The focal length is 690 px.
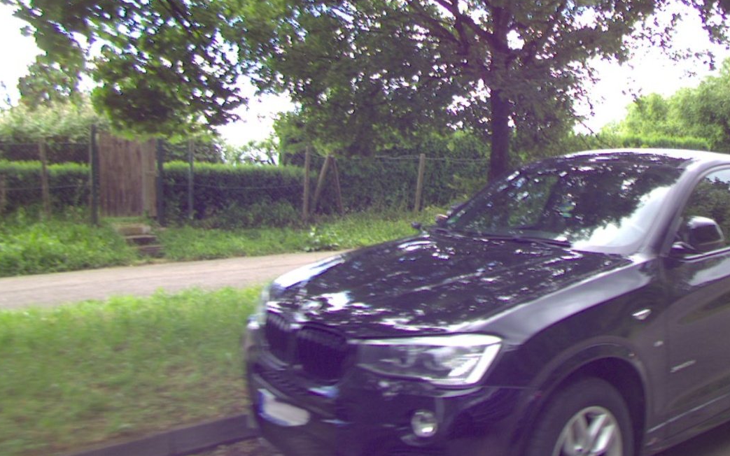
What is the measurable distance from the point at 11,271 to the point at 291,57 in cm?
621

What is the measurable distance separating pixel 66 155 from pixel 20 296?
6613 millimetres

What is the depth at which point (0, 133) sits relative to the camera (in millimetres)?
14041

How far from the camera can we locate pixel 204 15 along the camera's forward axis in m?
7.52

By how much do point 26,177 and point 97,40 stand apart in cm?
604

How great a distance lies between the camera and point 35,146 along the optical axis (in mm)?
14234

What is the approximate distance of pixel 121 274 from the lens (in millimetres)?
10639

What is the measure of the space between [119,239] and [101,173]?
1.25 meters

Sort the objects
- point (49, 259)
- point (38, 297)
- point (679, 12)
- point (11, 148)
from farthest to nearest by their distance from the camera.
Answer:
point (11, 148)
point (49, 259)
point (38, 297)
point (679, 12)

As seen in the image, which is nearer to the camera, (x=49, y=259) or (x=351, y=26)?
(x=351, y=26)

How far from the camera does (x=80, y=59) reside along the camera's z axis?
24.6 feet

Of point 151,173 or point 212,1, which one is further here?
point 151,173

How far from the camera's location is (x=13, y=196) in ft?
41.4

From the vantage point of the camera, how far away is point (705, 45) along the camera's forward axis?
23.0 ft

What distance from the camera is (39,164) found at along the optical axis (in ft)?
47.2

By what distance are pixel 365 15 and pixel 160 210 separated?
6.57 meters

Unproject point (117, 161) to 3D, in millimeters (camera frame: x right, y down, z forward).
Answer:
(-4430, -1187, 13002)

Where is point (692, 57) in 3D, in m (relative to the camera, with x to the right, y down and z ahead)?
(3.66, -1.83, 7.33)

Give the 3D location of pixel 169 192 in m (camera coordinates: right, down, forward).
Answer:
(-3.71, -0.68, 13.75)

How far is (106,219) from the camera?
517 inches

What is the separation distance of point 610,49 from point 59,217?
9766 millimetres

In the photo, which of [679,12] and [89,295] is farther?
[89,295]

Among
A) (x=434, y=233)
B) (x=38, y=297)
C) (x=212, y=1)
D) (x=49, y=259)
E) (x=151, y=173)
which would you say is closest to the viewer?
(x=434, y=233)
